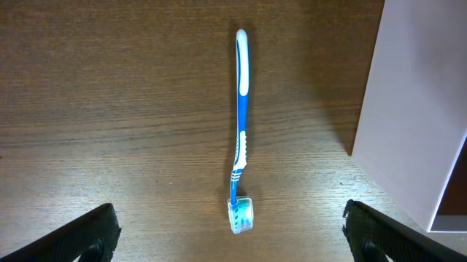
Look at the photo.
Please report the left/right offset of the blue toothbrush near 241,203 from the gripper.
Looks like 0.7 centimeters to the right.
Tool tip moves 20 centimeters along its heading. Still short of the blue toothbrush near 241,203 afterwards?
No.
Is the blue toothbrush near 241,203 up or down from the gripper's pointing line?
Move down.
